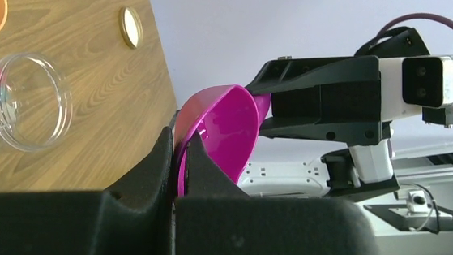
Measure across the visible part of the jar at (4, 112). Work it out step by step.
Real span ≈ 8.6 cm
Edge pixels: (3, 57), (6, 148)
Span in the image = √((6 − 3)² + (148 − 57)²) = 91 px
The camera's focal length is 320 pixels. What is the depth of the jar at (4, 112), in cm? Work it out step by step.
Depth = focal length × real span / span in the image = 320 × 8.6 / 91 = 30.2 cm
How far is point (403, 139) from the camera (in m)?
0.92
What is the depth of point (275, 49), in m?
0.84
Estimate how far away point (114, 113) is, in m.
0.53
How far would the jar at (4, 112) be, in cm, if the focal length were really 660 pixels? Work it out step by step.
Depth = focal length × real span / span in the image = 660 × 8.6 / 91 = 62.4 cm
